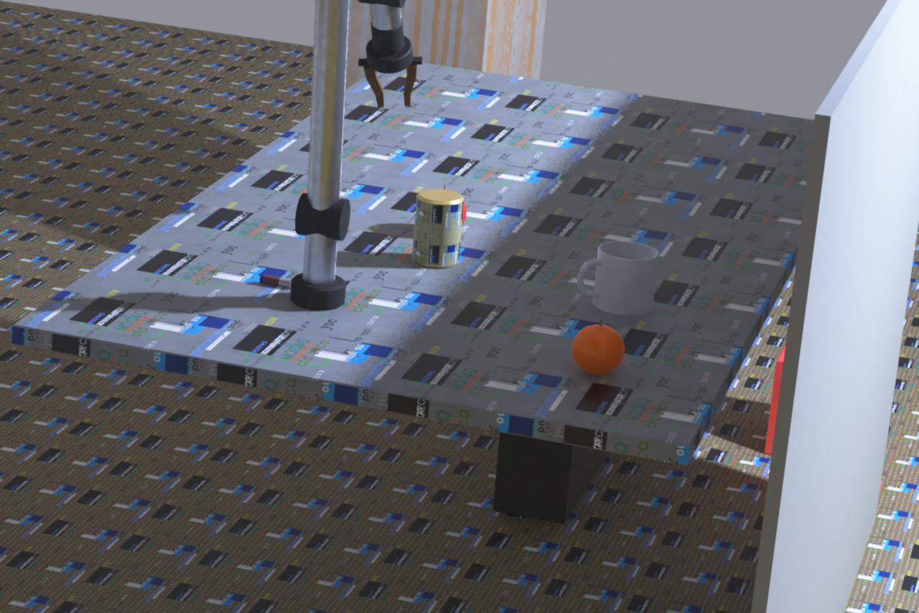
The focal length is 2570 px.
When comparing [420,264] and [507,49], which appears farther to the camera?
[507,49]

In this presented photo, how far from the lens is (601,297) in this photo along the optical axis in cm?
388.9

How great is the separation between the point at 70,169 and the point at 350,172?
2.812 m

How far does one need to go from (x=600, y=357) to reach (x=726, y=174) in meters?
1.142

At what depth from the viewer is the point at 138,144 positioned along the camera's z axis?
292.23 inches

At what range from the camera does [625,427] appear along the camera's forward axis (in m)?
3.448

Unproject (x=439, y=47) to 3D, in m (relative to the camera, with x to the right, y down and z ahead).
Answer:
(-0.047, -0.592, 5.876)

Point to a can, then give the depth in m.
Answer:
(437,228), 3.990 m

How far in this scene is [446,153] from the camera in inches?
182.53

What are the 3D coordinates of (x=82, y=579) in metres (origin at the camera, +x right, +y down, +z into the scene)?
(-0.692, 0.501, 4.723)

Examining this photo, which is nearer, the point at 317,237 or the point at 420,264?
the point at 317,237

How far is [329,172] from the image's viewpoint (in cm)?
372.8

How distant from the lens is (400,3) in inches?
156.18

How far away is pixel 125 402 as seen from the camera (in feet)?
18.223

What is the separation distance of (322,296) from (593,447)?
54.6 cm

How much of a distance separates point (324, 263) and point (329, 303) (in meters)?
0.060

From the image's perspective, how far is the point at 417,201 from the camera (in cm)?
400.2

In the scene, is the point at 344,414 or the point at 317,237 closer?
the point at 317,237
